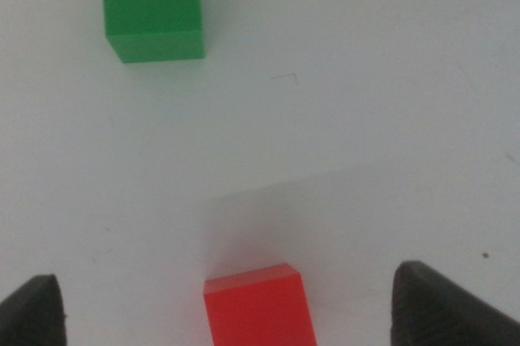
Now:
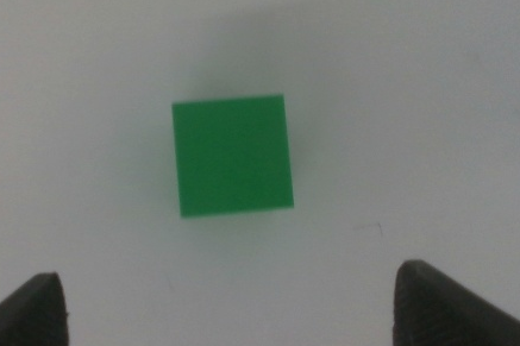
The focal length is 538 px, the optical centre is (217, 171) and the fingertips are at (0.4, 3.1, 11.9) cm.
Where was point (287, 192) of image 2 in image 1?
[197, 21]
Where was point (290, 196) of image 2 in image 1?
[200, 27]
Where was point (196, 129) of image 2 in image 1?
out of view
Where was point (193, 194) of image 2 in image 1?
[115, 14]
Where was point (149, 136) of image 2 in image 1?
out of view
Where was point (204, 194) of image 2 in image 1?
[124, 16]
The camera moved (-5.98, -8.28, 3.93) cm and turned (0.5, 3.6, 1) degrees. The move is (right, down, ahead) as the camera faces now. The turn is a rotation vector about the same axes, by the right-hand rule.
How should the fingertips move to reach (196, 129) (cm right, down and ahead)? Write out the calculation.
In image 1: out of view, so can't triangulate
Estimated depth ≈ 22.2 cm
Right of the camera = (x − centre x) × depth / focal length = (196 − 217) × 22.2 / 538 = -0.9 cm
Down from the camera = (y − centre y) × depth / focal length = (129 − 171) × 22.2 / 538 = -1.7 cm
Offset = (right, down, depth) − fingertips = (-0.9, -1.7, 22.2) − (0.4, 3.1, 11.9) = (-1.3, -4.8, 10.3) cm
Between the fingers? no
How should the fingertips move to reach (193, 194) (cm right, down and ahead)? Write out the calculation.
In image 1: (115, 14)
Lens distortion: small
Without the rotation = (115, 14) rotated by (-0.5, -3.6, -1) degrees = (77, 19)
Disparity in y = 19 − 194 = -175 px
Pixels from centre = 19 − 171 = -152 px
Depth = (focal length × move down − pixels from centre × move ahead) / disparity = (538 × (-8.28) − (-152) × 3.93) / (-175) = (-4454.64 − (-597.36)) / (-175) = -3857.28 / (-175) = 22.0 cm
Right of the camera = (x − centre x) × depth / focal length = (193 − 217) × 22.0 / 538 = -1.0 cm
Down from the camera = (y − centre y) × depth / focal length = (194 − 171) × 22.0 / 538 = 0.9 cm
Offset = (right, down, depth) − fingertips = (-1.0, 0.9, 22.0) − (0.4, 3.1, 11.9) = (-1.4, -2.2, 10.1) cm
Between the fingers? no
